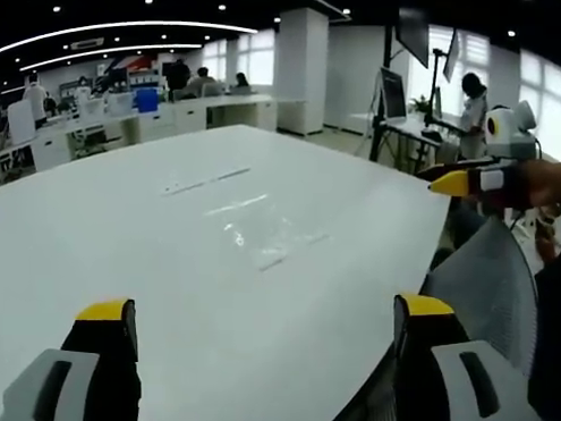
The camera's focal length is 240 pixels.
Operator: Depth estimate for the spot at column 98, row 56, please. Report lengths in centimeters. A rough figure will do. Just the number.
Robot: 397
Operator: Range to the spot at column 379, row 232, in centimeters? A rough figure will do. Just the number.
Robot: 49
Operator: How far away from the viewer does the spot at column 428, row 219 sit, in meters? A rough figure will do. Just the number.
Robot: 0.54
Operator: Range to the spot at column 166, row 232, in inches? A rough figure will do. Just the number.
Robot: 17
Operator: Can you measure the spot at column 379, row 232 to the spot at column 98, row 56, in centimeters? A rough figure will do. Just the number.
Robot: 731
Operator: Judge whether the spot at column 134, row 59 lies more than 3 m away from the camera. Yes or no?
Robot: Yes.
